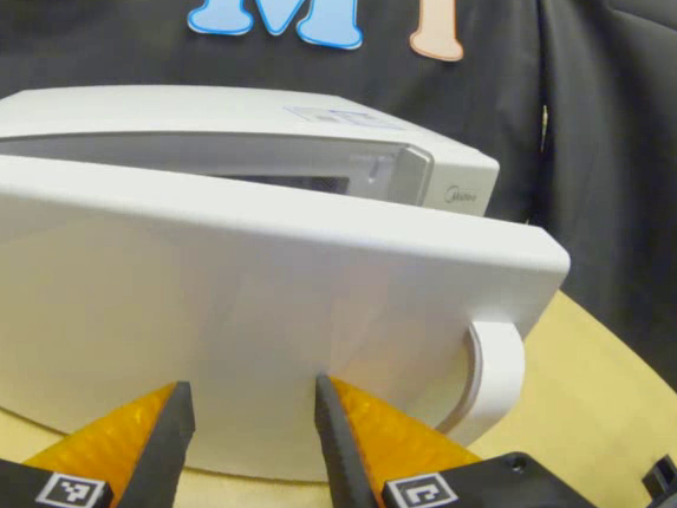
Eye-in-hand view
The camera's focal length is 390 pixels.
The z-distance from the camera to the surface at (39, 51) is 0.375 m.
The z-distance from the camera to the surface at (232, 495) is 0.242 m.
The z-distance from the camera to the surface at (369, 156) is 0.262 m.
